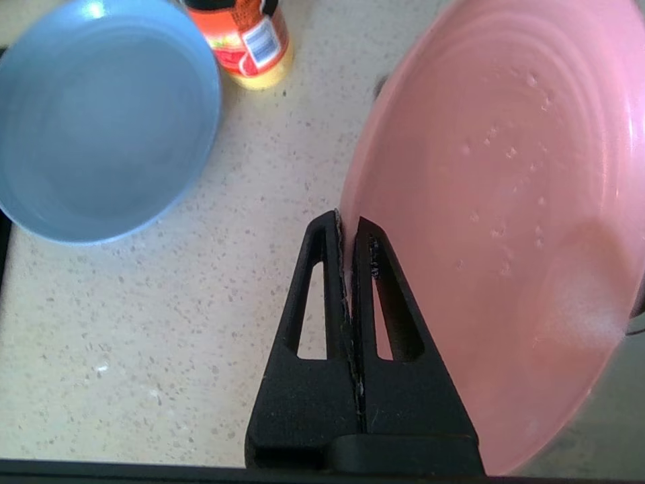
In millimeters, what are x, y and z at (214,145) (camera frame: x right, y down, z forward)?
(-81, -72, 328)

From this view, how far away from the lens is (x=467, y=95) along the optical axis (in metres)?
0.166

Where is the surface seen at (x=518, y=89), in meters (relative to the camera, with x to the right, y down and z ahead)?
(0.076, -0.060, 0.178)

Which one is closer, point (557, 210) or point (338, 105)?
point (557, 210)

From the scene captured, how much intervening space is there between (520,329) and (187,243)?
222 mm

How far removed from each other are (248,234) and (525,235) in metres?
0.182

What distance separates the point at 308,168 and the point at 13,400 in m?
0.279

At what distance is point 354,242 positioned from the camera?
118mm

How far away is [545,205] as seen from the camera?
0.203 m

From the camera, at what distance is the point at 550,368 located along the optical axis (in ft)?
0.691

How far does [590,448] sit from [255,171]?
1.443 ft

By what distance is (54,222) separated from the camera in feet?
1.019

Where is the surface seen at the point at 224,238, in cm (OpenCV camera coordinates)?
(-7.1, -0.3, 31.6)

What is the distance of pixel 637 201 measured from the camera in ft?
0.690

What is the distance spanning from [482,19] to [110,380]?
31.0 centimetres

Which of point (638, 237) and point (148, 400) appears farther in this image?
point (148, 400)

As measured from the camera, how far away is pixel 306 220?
0.312 m

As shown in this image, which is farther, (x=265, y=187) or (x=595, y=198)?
(x=265, y=187)

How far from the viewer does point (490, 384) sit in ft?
0.667

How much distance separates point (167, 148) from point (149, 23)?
102mm
